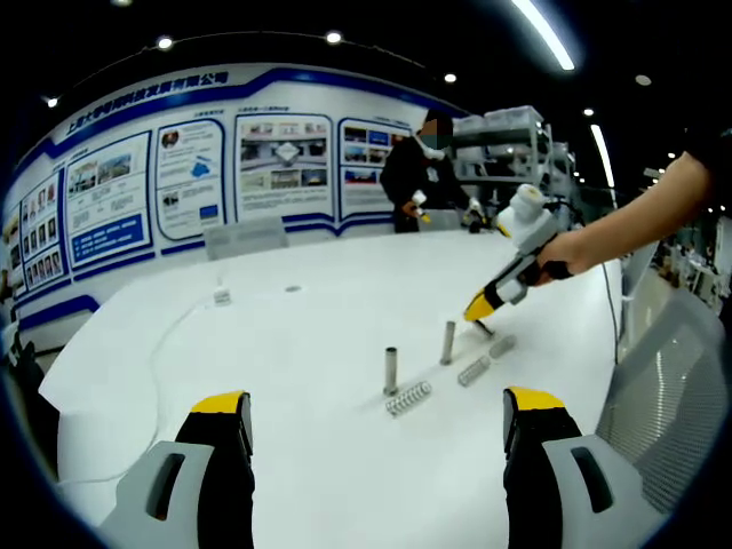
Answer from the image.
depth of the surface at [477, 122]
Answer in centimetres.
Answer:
209.1 centimetres.
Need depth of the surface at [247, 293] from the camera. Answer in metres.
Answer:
0.527 metres or so.
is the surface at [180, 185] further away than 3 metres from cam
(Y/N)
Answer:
N
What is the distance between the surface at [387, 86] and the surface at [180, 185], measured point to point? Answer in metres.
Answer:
Straight line: 2.423 metres.
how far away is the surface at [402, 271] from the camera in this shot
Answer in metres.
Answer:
I'd say 0.673 metres.
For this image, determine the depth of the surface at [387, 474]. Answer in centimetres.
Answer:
15.0 centimetres or so.
